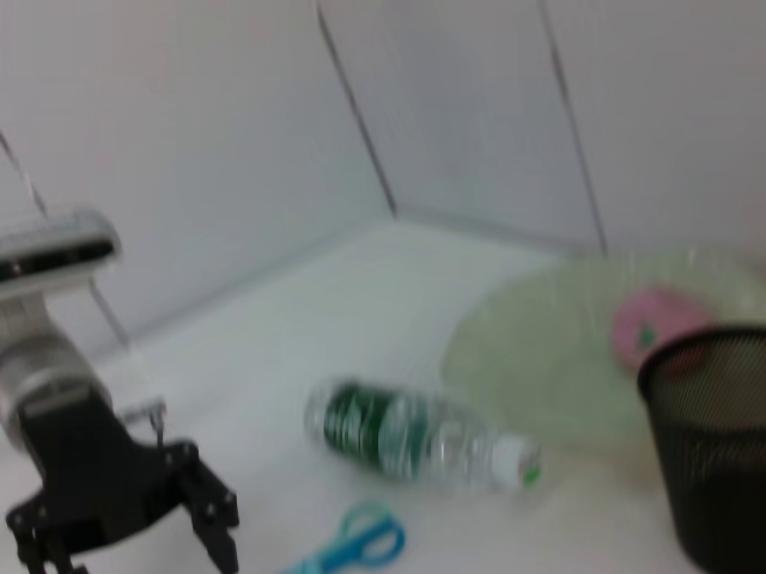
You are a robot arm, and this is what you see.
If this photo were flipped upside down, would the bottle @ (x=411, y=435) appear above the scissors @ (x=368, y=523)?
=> No
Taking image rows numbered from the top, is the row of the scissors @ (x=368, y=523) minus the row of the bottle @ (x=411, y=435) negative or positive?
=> Positive
